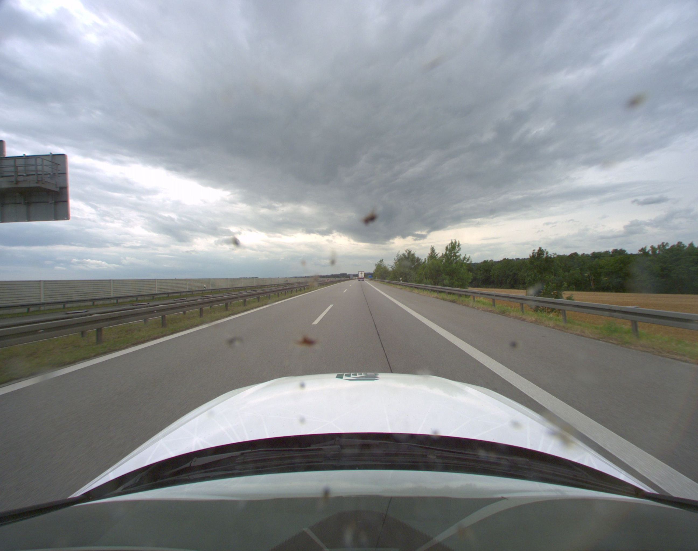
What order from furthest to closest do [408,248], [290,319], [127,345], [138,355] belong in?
[408,248]
[290,319]
[127,345]
[138,355]

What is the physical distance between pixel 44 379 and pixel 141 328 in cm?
424

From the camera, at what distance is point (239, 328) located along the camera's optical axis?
792cm

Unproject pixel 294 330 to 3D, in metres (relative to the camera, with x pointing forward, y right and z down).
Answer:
(7.39, -1.67, 1.59)

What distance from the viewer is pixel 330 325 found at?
26.8 ft

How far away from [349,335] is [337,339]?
457 mm

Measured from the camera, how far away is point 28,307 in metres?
16.6

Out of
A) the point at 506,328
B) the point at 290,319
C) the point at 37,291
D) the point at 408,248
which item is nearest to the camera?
the point at 506,328

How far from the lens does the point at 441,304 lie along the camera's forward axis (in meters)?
13.5

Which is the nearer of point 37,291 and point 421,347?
point 421,347

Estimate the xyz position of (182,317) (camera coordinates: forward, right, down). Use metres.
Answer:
(10.05, -6.58, 1.64)

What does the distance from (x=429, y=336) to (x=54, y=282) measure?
2693 cm

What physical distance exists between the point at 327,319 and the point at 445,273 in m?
28.1

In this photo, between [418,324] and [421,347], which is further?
[418,324]

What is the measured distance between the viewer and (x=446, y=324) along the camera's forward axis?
7979mm

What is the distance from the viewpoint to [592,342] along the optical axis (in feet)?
18.5

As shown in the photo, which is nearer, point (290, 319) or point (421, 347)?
point (421, 347)

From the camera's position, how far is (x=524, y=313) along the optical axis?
10.3 meters

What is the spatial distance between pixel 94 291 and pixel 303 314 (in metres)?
22.7

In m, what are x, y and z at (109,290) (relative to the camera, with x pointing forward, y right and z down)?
(23.23, -21.74, 1.48)

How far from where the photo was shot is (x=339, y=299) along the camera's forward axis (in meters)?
17.8

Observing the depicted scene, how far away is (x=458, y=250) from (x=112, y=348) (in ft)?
110

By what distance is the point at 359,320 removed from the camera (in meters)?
9.26
